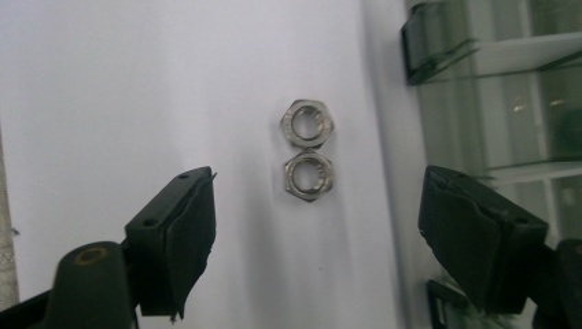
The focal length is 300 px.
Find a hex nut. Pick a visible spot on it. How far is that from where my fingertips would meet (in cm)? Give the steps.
Where the fingertips would meet: pixel (314, 181), depth ~ 11.2 cm
Hex nut: pixel (304, 106), depth ~ 13.0 cm
Forward = object depth - fingertip depth = 13.0 - 11.2 = 1.8 cm
Right of the fingertips ~ -0.3 cm
Down from the fingertips ~ -3.2 cm
Distance = sqrt(forward**2 + right**2 + down**2) = sqrt(1.8**2 + (-0.3)**2 + (-3.2)**2) = 3.7 cm
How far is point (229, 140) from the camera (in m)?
0.139
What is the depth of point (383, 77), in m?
0.145
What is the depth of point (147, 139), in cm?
13.6
